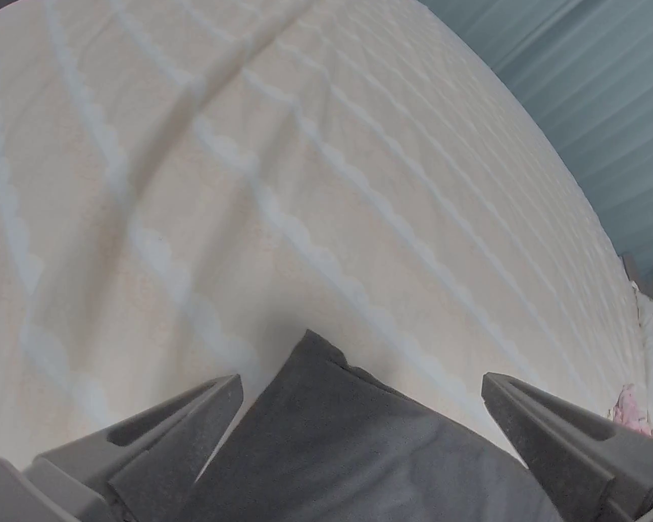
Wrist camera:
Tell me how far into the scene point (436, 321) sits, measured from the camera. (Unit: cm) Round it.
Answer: about 20cm
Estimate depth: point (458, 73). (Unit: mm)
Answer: about 469mm
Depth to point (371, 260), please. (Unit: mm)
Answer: about 190mm
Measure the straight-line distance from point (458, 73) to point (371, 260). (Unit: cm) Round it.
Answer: about 57cm
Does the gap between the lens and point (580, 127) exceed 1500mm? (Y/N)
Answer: N
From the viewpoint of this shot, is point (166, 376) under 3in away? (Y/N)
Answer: N
